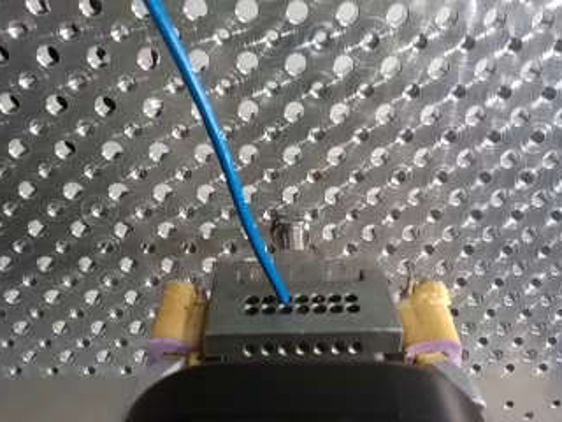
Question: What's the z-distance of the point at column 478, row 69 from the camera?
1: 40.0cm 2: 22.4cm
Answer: 2

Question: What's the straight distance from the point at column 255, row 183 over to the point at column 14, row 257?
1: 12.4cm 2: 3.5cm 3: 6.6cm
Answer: 1

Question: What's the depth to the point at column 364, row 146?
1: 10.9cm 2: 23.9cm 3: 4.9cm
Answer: 2

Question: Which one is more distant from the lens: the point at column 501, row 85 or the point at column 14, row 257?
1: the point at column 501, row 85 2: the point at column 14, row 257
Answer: 2

